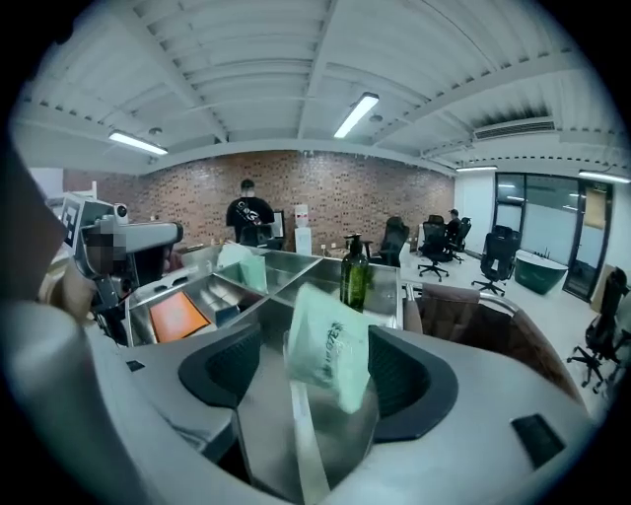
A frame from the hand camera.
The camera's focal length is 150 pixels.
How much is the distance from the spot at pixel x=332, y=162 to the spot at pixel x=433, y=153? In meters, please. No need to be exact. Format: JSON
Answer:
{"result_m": 3.1}
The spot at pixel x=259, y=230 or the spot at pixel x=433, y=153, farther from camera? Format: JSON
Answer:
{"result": "spot at pixel x=433, y=153"}
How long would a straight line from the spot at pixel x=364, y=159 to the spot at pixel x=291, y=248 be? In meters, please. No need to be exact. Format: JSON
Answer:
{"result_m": 3.2}
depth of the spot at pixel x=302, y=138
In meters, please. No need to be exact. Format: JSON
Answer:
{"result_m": 3.2}
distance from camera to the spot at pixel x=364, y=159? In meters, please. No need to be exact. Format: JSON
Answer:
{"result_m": 3.6}
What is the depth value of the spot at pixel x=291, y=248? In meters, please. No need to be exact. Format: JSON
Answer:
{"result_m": 3.9}
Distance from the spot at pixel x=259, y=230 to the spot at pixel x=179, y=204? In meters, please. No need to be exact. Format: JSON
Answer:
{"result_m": 3.4}
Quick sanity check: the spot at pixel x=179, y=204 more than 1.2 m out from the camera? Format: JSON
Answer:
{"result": true}
